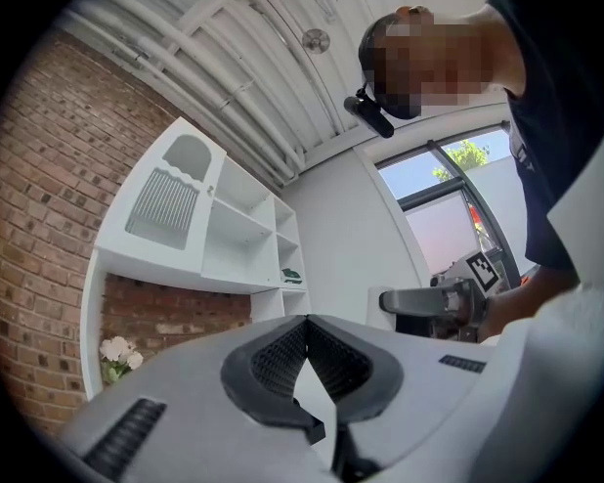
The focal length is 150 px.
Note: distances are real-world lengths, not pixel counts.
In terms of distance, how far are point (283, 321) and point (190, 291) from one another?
2.499ft

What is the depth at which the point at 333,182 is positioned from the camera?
1.59 metres

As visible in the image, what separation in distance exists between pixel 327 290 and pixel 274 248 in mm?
678

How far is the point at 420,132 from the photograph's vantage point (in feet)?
4.21

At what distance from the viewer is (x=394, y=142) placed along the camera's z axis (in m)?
1.44

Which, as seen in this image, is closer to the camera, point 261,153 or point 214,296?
point 214,296

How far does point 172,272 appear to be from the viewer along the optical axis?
356 mm

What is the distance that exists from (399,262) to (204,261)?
1295 mm

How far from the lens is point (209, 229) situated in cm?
73.8

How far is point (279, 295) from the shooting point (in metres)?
0.73

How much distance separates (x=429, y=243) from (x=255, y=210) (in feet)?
5.43

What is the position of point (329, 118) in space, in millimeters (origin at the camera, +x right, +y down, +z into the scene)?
(332, -1501, 1467)

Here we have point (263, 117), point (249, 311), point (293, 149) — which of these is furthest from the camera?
point (293, 149)

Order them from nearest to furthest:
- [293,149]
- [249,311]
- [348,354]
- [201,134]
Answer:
1. [348,354]
2. [201,134]
3. [249,311]
4. [293,149]

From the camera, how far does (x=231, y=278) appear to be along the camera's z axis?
514mm

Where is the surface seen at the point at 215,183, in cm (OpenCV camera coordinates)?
(-37.8, -25.2, 56.7)

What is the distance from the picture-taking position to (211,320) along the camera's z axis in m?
0.64

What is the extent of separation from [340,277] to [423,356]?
1.24 m

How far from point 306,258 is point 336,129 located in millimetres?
1665

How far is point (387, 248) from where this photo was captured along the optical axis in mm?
1093

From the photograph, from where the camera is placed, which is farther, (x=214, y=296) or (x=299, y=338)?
(x=214, y=296)

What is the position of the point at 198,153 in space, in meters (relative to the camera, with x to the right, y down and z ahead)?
(-0.506, -0.425, 0.573)

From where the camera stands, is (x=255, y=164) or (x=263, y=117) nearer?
(x=263, y=117)
